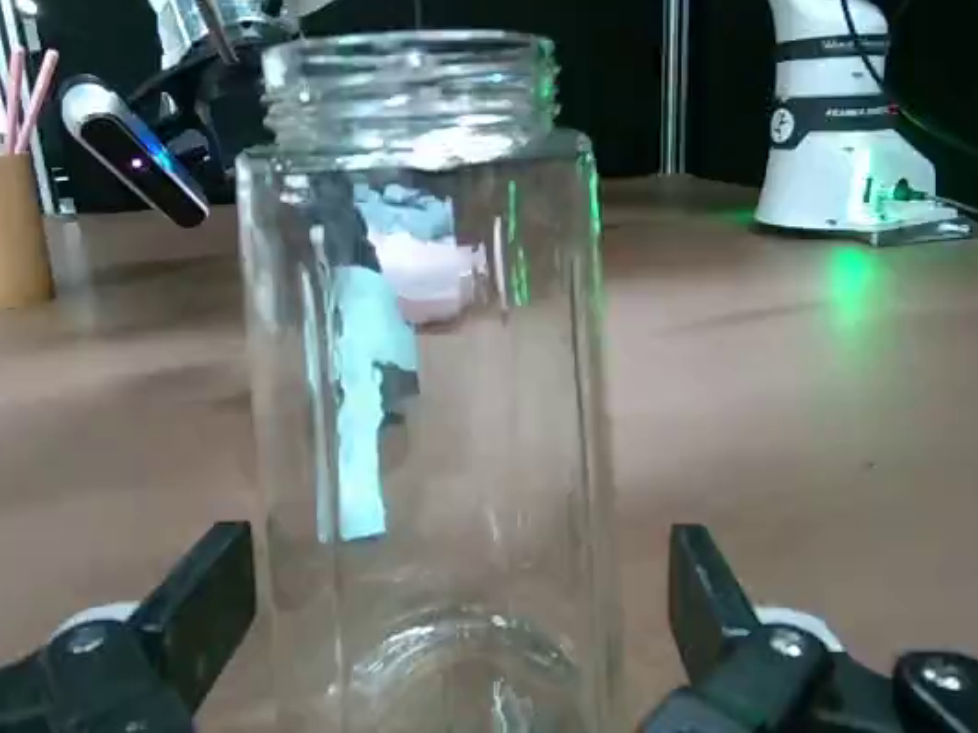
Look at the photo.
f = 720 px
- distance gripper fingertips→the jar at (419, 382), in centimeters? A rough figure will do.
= 5
